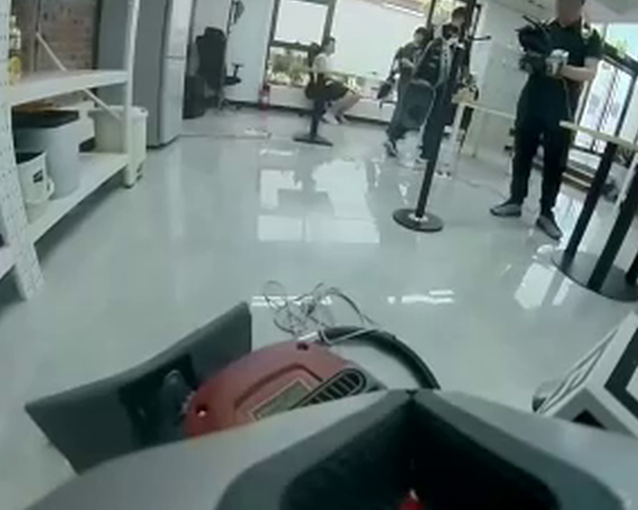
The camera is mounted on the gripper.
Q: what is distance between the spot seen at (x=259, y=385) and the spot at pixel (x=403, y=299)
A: 0.93 m
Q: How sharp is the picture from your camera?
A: Somewhat blurry and low-resolution.
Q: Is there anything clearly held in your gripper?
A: No, nothing can clearly be seen held in the gripper.
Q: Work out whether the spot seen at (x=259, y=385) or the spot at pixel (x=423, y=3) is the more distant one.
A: the spot at pixel (x=423, y=3)
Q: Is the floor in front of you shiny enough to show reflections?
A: Yes, the glossy floor shows bright reflections.
